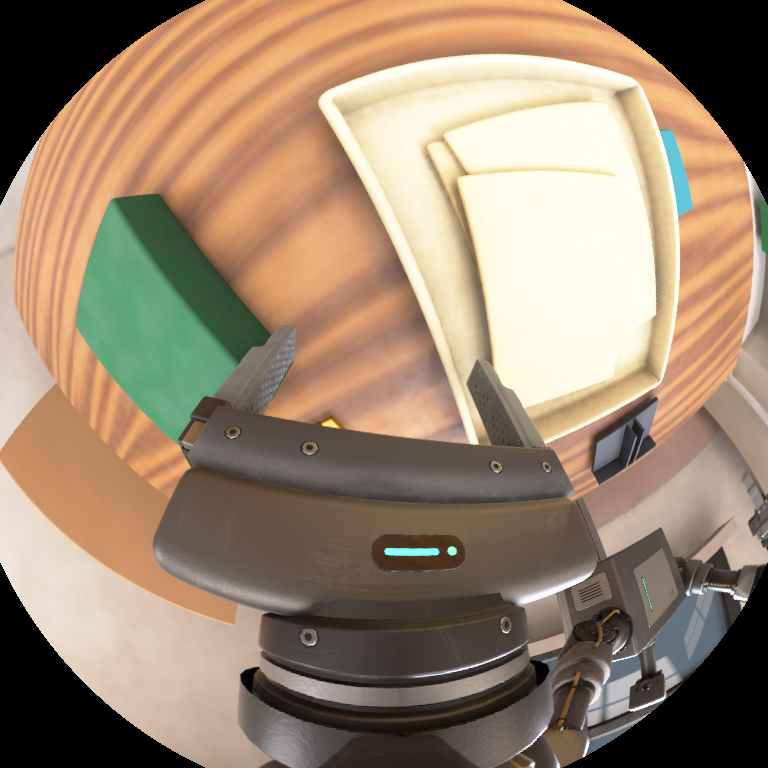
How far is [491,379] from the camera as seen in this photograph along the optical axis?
0.440ft

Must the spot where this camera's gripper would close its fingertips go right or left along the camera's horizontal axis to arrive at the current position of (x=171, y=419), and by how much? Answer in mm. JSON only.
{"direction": "left", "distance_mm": 193}

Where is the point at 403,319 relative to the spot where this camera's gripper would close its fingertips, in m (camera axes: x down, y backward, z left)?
(-0.031, -0.031, -0.013)

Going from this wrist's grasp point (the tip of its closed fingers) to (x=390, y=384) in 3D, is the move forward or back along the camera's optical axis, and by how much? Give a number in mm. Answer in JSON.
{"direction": "forward", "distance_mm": 65}

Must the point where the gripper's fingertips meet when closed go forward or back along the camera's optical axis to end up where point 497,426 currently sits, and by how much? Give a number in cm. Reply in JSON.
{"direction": "back", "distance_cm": 3.5}

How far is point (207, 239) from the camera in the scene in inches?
5.48

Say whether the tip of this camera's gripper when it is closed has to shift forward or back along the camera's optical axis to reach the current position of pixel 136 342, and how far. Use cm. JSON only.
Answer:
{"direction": "back", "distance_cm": 2.4}

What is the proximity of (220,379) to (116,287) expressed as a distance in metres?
0.116

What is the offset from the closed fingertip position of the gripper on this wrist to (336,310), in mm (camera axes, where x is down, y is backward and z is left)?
(-37, -27, 36)

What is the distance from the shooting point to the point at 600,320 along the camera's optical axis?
152mm

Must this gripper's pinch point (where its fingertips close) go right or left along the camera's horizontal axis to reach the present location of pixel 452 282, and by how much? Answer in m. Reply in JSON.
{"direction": "right", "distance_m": 0.046}

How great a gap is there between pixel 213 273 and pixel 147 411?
0.148 m

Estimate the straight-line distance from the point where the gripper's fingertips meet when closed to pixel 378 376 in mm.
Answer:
62

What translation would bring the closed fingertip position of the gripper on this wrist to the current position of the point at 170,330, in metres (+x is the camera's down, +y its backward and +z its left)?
(-0.019, 0.027, 0.143)

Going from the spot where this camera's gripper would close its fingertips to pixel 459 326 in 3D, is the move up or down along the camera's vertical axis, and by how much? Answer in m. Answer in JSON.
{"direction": "up", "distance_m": 0.027}

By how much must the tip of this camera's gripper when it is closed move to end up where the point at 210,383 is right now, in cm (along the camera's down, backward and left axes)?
(1.6, 0.2, 12.2)

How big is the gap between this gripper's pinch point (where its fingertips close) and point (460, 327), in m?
0.070

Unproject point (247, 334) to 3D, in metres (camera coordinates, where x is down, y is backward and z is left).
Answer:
(-0.035, -0.161, 0.097)

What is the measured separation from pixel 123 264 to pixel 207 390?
115mm

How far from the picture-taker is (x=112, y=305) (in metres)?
0.107
